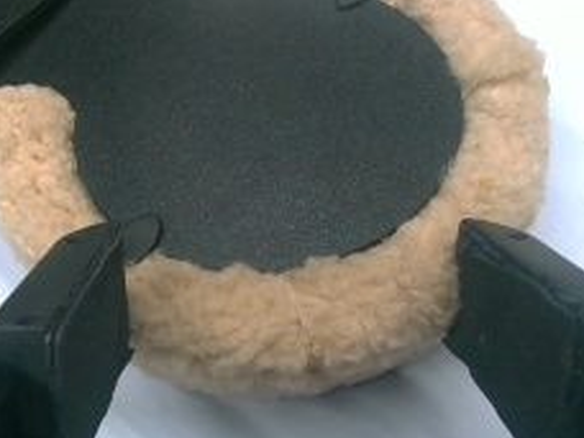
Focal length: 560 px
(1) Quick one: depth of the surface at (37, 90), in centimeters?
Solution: about 13.2 centimeters
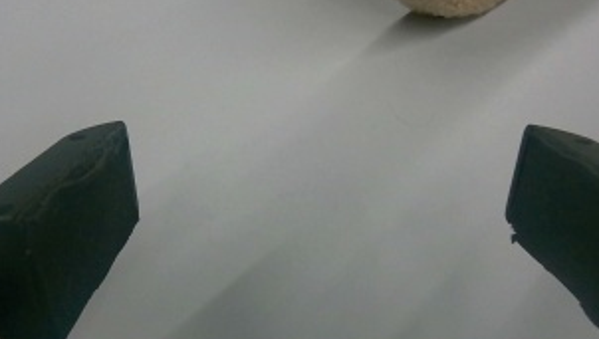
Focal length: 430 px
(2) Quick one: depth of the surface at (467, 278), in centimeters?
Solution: about 12.6 centimeters
